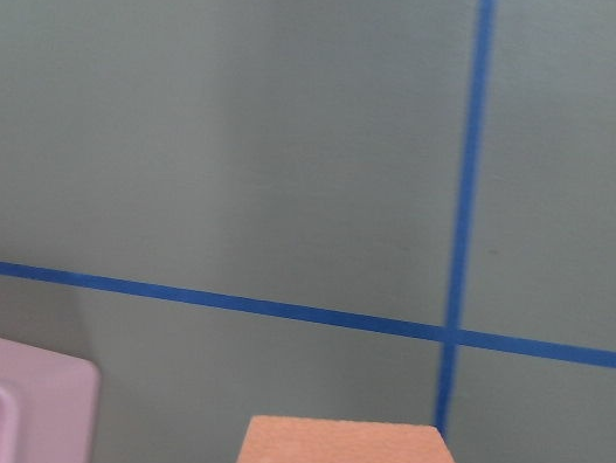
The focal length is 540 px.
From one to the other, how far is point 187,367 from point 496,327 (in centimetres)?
21.4

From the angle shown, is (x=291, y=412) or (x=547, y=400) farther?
(x=291, y=412)

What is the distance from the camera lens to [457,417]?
35.1 centimetres

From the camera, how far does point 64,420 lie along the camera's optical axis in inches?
13.75

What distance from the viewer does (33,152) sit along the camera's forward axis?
1.337 ft

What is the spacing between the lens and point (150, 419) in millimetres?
391

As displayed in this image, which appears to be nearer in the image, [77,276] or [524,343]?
[524,343]

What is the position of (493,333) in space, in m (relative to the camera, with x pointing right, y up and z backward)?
(0.119, -0.066, -0.346)

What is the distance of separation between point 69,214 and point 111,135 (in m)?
0.068

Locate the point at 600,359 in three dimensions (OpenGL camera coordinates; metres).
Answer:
(0.181, -0.079, -0.335)

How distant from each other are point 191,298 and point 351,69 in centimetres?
19.3

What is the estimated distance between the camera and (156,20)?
0.388 m

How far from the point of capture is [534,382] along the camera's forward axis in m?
0.342

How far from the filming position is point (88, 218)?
0.399 m

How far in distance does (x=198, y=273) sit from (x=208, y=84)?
0.437 feet

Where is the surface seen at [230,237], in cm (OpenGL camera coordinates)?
(-5.4, -0.5, -37.8)

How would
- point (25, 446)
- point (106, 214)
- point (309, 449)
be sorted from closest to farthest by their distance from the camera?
1. point (309, 449)
2. point (25, 446)
3. point (106, 214)

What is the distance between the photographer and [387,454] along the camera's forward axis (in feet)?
0.453

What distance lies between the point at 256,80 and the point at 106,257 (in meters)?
0.169

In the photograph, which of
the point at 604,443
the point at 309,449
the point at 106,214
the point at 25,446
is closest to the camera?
the point at 309,449

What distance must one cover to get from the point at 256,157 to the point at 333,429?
0.252 metres

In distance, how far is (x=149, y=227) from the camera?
390 mm

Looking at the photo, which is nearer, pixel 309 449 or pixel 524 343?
pixel 309 449
